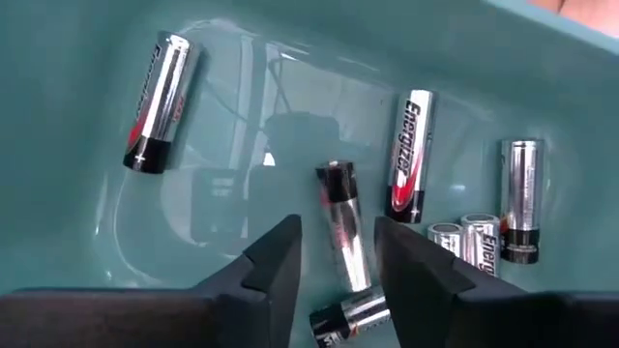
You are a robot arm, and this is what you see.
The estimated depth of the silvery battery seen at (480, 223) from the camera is 4.8 inches.
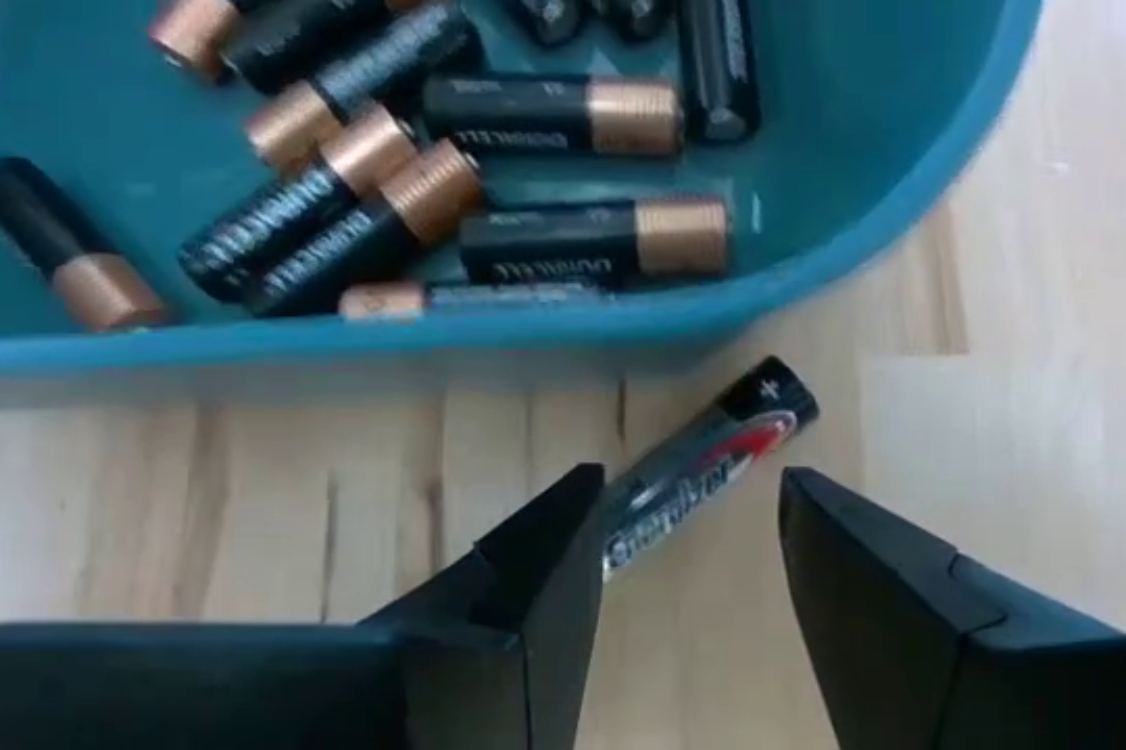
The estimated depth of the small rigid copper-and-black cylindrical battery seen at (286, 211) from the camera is 4.9 inches.
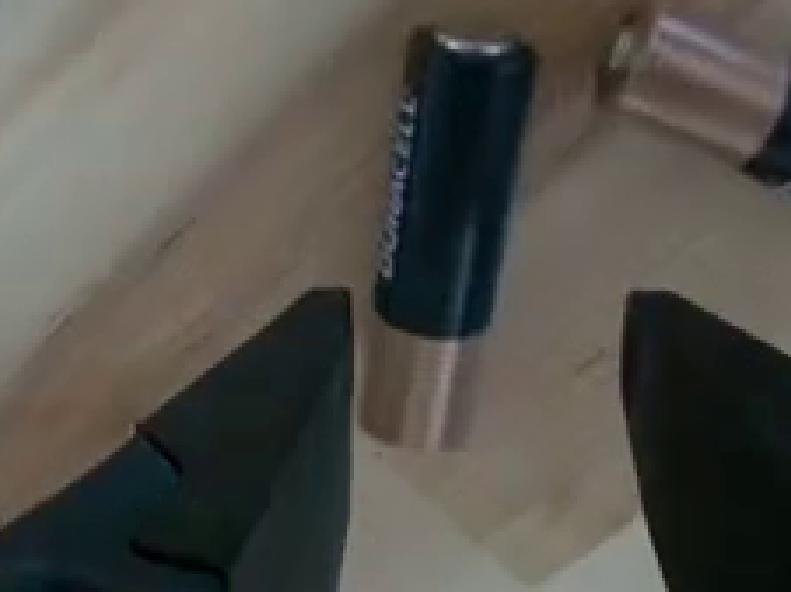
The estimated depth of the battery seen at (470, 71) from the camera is 4.7 inches.
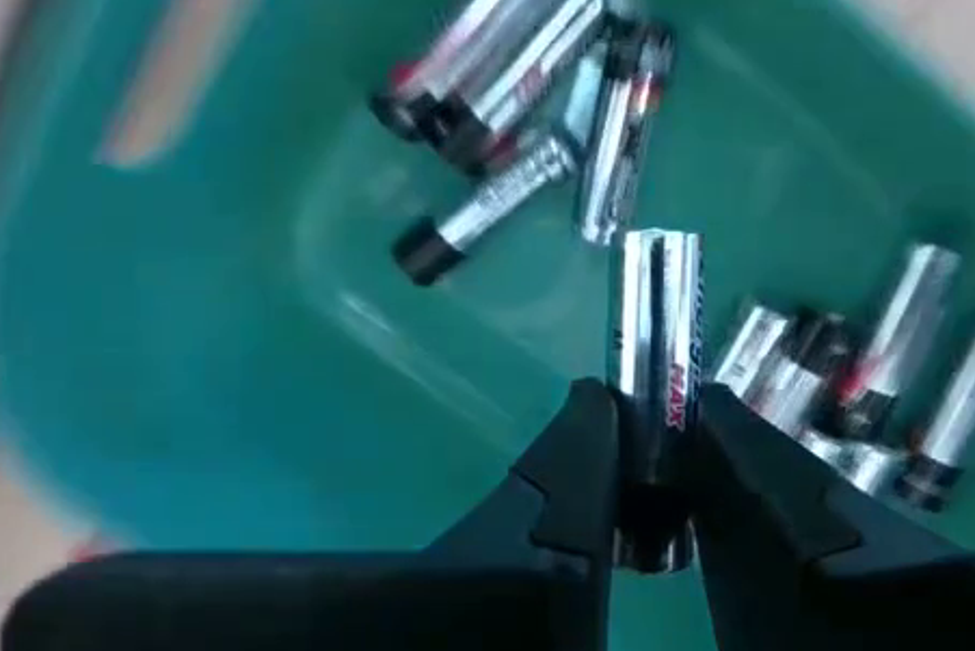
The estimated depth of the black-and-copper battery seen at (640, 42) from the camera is 6.2 inches.
